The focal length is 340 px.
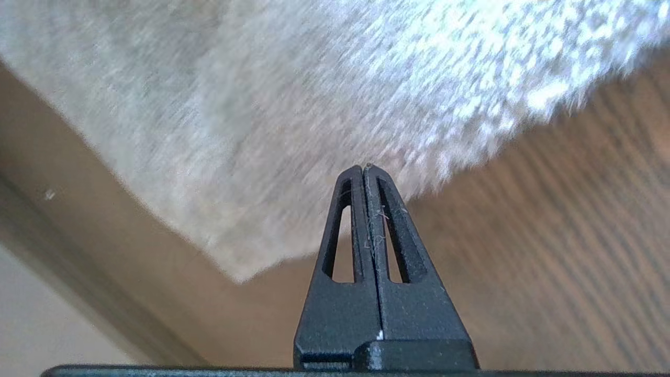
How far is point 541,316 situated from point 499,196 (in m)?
0.07

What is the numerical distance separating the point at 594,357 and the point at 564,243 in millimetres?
69

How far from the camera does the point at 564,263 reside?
6.11 inches

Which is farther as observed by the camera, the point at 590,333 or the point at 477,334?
the point at 477,334

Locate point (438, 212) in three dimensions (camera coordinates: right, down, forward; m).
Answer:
(0.053, 0.012, 0.176)

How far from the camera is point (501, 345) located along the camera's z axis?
198 millimetres

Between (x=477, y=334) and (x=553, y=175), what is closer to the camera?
(x=553, y=175)

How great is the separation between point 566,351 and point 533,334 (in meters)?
0.02

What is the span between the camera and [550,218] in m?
0.15

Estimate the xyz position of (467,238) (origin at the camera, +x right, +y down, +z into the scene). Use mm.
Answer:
(67, 25, 173)

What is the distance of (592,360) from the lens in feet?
0.56

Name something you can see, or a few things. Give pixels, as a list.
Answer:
- rug [288, 104]

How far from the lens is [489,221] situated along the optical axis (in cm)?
16.4

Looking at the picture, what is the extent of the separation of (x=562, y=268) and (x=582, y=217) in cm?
2.8

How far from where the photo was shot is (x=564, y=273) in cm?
15.7

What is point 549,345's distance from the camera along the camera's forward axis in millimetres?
179

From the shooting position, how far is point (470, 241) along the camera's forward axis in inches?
6.82
